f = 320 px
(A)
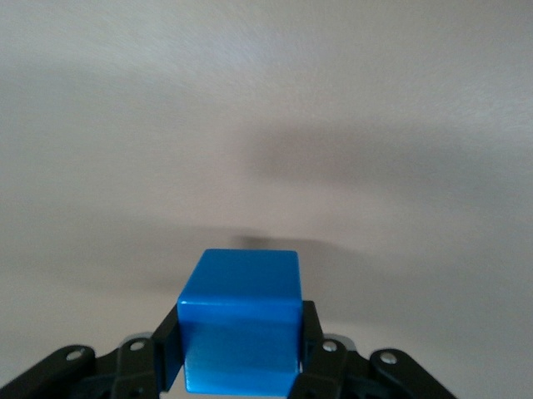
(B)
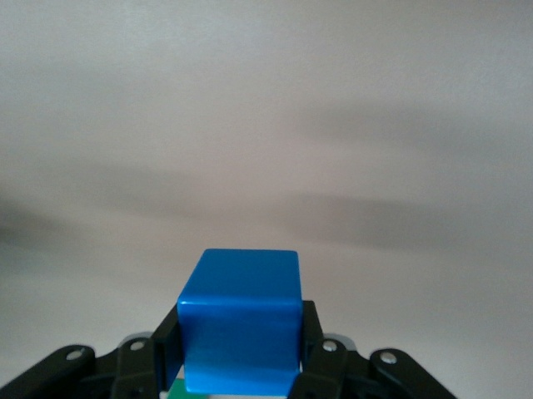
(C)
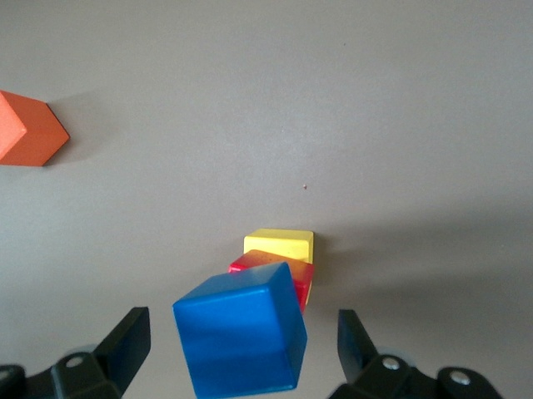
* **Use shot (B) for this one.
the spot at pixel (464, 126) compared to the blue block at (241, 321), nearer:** the blue block at (241, 321)
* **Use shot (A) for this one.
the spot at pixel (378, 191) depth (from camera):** 0.183 m
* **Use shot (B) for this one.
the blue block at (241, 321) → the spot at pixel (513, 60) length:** 0.318 m
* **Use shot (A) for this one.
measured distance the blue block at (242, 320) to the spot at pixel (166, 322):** 0.033 m
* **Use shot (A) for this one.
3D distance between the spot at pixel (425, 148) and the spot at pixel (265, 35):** 0.104 m
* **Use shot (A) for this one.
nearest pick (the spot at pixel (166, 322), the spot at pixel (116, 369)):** the spot at pixel (116, 369)
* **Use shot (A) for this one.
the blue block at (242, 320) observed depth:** 0.127 m
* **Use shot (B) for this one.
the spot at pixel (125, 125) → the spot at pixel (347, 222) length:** 0.254 m
